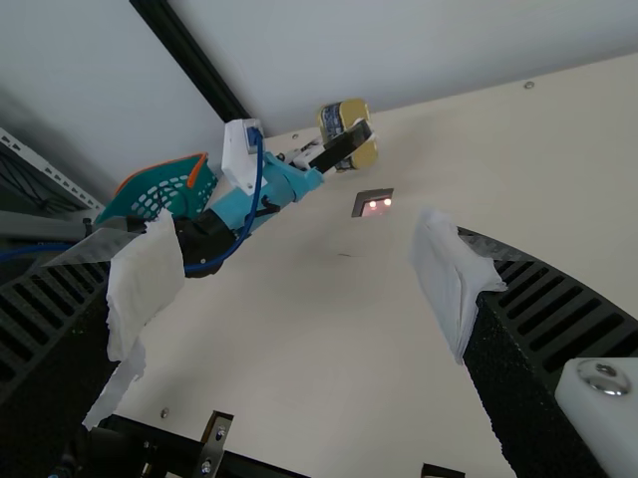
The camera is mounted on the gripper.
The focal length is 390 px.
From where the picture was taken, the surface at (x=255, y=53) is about 0.759 meters away.
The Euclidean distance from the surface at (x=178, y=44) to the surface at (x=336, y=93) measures 0.317 meters.
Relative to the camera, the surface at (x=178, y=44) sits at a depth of 0.747 meters.
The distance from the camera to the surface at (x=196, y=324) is 0.633 meters.
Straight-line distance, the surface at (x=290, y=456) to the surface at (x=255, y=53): 0.693 meters.
